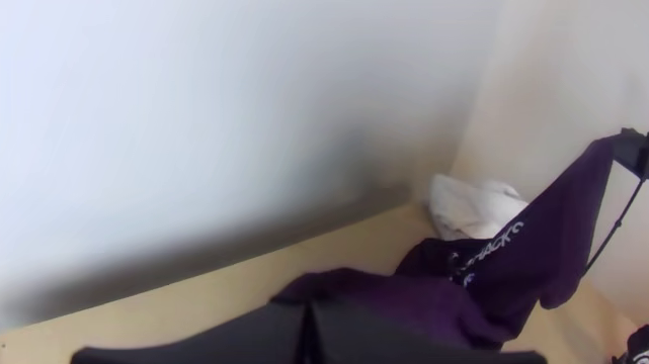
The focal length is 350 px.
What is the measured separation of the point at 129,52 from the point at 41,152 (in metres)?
0.237

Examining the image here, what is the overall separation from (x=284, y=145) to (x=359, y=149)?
24.8 centimetres

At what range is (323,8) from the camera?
66.0cm

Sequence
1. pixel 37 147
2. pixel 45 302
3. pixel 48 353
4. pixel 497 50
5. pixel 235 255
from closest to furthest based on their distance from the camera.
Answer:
pixel 48 353 < pixel 37 147 < pixel 45 302 < pixel 235 255 < pixel 497 50

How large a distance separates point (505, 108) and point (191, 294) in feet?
4.100

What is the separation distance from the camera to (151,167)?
61.9 centimetres

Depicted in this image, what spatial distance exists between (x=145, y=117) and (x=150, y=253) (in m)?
0.322

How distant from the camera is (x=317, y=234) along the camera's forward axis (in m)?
1.035

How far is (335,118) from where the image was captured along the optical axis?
2.767 ft

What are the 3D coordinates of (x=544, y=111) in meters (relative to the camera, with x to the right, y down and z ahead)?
(0.824, -0.278, 1.108)

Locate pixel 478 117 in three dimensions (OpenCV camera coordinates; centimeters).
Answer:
(60.1, -25.8, 125.9)

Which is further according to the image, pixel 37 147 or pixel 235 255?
pixel 235 255

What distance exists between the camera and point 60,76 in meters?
0.432

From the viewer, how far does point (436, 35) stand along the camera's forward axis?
896 mm

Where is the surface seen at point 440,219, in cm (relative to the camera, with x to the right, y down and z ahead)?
(26.9, 8.4, 77.2)

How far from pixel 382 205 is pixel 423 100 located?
382mm

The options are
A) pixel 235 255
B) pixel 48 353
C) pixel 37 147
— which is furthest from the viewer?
pixel 235 255

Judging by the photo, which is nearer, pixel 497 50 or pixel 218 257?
pixel 218 257

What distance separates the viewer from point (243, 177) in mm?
770

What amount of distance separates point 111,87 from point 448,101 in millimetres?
977

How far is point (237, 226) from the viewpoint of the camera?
0.832m

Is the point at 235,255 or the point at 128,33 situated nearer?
the point at 128,33

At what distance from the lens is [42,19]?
1.205 ft
